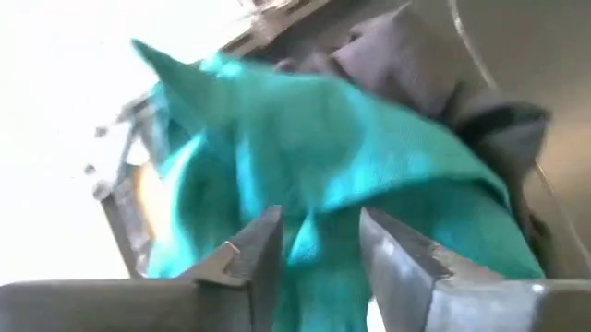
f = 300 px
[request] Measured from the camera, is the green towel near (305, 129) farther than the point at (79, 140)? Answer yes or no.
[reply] No
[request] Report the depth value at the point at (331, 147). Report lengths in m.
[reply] Depth: 0.113 metres.
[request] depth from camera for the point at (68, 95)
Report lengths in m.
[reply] Looks like 0.263 metres.
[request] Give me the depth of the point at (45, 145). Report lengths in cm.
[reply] Around 26.4 centimetres.
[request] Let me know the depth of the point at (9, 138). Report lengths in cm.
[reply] Maybe 27.6 centimetres.
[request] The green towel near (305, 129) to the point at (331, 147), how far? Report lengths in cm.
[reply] Straight line: 1.2 centimetres.
